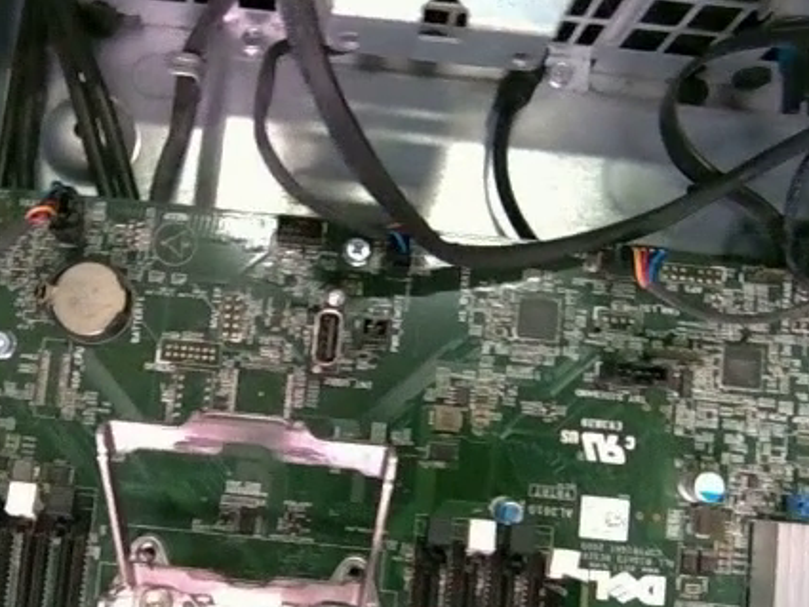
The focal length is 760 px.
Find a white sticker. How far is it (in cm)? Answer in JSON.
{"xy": [604, 516], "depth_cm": 20.5}
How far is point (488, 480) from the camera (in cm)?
20.5
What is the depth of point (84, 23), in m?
0.227
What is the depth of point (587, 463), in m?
0.206
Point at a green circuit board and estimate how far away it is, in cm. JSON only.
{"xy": [562, 394], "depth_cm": 20.8}
